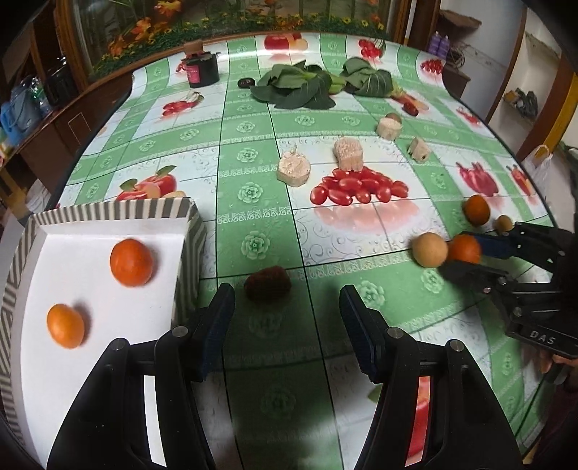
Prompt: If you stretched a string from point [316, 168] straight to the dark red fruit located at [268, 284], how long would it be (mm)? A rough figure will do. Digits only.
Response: 118

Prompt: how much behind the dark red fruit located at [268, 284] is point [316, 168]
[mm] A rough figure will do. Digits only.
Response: 68

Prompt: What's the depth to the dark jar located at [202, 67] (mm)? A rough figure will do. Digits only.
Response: 274

